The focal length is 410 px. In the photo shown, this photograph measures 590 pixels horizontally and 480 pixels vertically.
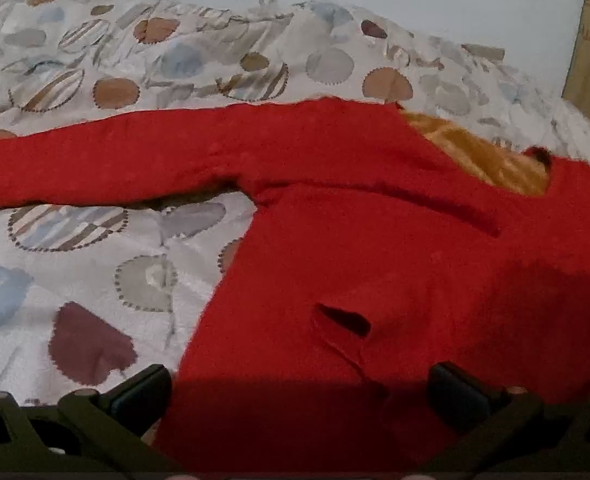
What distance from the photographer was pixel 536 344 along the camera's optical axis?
6.51 inches

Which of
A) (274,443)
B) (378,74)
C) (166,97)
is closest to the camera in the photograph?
(274,443)

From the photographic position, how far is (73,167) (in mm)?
266

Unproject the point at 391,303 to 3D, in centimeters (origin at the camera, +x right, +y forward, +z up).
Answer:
(4.3, 17.3, -2.8)

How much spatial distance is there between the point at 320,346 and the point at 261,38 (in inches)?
17.07

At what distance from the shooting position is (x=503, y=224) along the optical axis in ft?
0.82

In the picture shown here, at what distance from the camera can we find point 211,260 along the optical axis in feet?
0.71

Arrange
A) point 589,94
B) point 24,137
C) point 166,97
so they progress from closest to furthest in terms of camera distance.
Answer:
point 24,137 → point 166,97 → point 589,94

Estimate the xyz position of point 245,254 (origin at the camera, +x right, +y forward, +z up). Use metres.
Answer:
(-0.026, 0.212, -0.008)

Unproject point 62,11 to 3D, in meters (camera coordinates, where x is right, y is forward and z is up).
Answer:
(-0.367, 0.489, 0.372)

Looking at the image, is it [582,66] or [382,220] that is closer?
[382,220]

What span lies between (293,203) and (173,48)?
0.992 ft

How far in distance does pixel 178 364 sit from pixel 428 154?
0.24 meters

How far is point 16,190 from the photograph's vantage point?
0.24 meters

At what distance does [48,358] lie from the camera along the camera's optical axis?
15.0 centimetres

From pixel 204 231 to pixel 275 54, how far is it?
12.33 inches

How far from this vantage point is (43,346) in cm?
15.3

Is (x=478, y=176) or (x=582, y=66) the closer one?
(x=478, y=176)

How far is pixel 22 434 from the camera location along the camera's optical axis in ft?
0.21

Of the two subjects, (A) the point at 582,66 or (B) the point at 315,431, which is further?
(A) the point at 582,66

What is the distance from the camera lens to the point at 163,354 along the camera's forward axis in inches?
6.32

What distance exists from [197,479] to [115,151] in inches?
11.08

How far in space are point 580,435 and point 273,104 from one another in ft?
1.12
